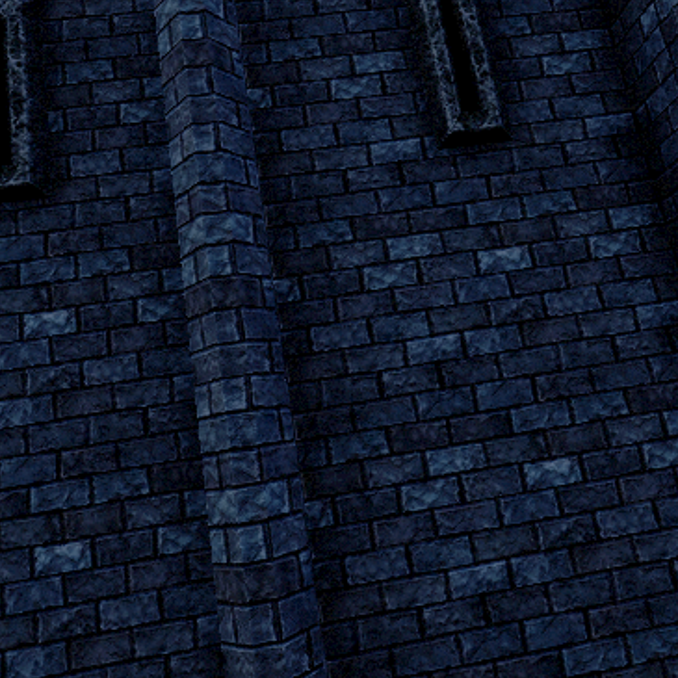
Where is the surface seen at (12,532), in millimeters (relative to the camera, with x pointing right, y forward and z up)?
(-2033, 3790, -1195)

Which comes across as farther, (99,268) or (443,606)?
(99,268)

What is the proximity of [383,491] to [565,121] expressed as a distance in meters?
3.06

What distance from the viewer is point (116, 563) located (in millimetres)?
3781

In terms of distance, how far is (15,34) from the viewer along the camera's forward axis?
169 inches

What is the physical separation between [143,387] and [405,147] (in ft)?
8.29

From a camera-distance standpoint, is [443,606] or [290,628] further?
[443,606]

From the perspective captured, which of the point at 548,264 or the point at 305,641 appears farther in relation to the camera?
the point at 548,264

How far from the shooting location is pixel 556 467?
13.1 ft

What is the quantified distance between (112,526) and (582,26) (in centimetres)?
503

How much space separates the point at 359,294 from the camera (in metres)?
4.14

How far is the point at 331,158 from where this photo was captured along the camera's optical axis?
170 inches

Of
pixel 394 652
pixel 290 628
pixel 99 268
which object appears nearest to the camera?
pixel 290 628

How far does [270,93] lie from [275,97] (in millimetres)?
52

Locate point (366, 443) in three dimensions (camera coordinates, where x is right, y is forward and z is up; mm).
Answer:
(188, 3965, -681)

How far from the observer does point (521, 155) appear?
4380 millimetres

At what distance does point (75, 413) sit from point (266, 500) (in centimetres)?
164

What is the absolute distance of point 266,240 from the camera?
3.86 m

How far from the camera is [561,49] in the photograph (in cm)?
456

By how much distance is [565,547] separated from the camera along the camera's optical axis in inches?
153

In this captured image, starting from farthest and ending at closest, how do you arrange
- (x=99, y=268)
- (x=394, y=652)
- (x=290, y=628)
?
1. (x=99, y=268)
2. (x=394, y=652)
3. (x=290, y=628)

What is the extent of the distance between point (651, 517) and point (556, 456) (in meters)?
0.72

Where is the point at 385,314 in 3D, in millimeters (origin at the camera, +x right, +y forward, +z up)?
(327, 4125, 175)
